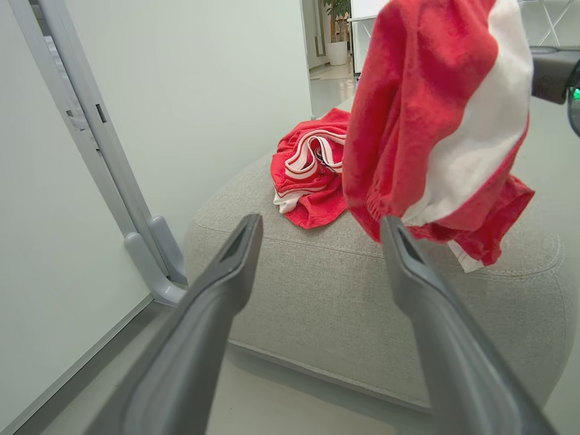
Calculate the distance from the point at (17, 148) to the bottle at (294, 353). Bottle not found.
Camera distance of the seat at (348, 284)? About 0.352m.
